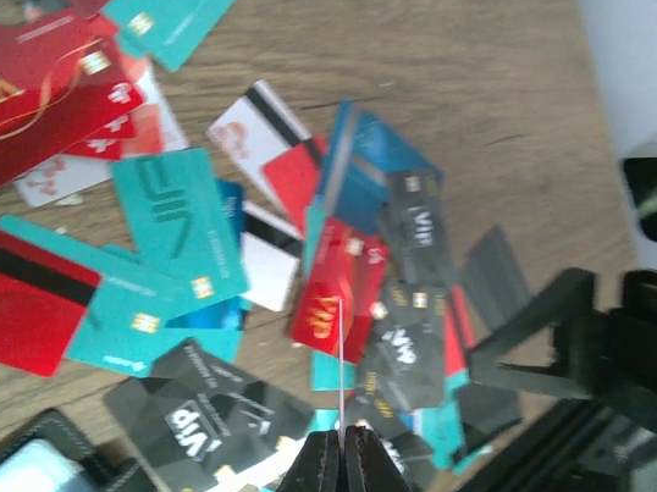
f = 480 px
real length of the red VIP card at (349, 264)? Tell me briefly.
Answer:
It's 8.5 centimeters long.
